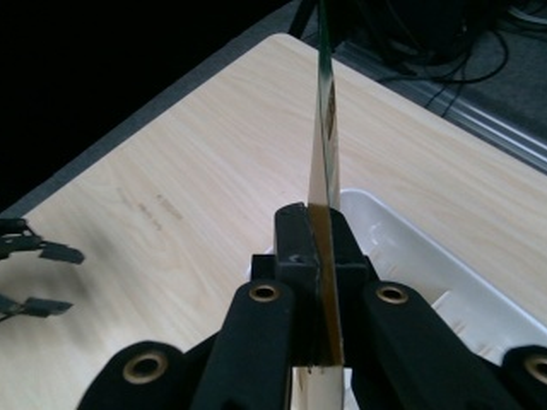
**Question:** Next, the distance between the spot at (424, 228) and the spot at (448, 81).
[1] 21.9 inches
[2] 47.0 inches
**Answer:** 2

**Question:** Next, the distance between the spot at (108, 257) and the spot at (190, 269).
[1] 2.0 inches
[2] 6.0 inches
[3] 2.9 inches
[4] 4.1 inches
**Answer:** 4

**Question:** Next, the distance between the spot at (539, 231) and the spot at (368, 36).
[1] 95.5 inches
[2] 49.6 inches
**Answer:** 2

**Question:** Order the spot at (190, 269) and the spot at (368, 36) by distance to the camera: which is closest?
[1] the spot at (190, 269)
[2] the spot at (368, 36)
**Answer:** 1

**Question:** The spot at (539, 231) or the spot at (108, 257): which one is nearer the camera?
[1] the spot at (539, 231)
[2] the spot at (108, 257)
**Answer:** 1

